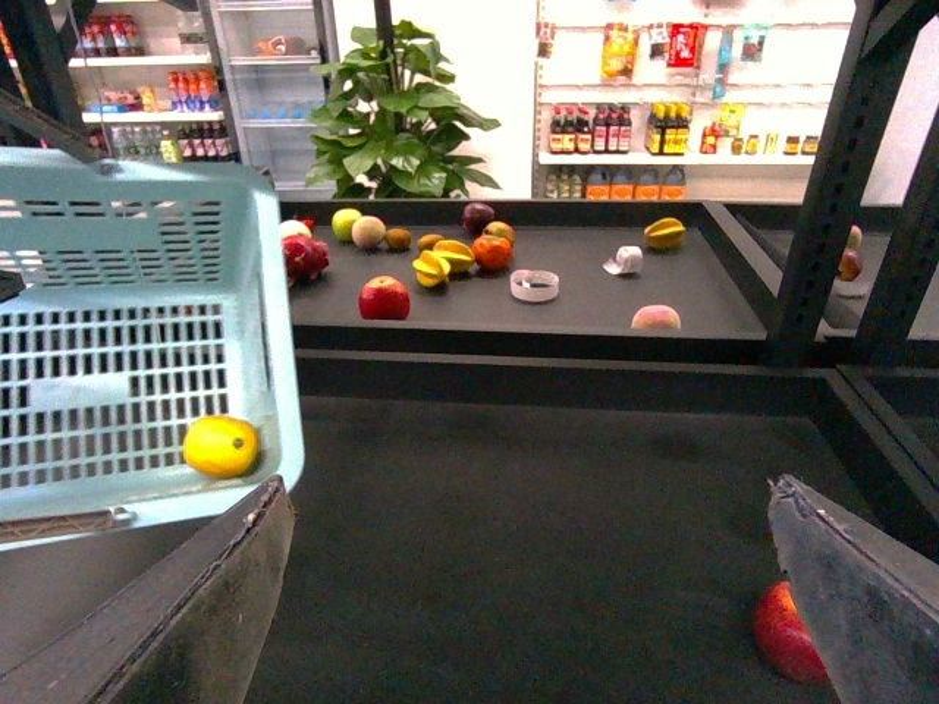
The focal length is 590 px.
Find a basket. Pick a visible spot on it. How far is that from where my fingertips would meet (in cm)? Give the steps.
Where the fingertips would meet: at (516, 490), depth ≈ 10.0 cm
Basket: at (132, 336), depth ≈ 58.4 cm
Forward = object depth − fingertip depth = 58.4 − 10.0 = 48.4 cm
Right of the fingertips ≈ -34.8 cm
Down from the fingertips ≈ -4.5 cm
Distance = √(forward² + right² + down²) = √(48.4² + (-34.8)² + (-4.5)²) = 59.8 cm
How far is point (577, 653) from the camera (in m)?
0.524
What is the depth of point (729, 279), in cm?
119.9
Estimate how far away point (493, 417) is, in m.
0.819
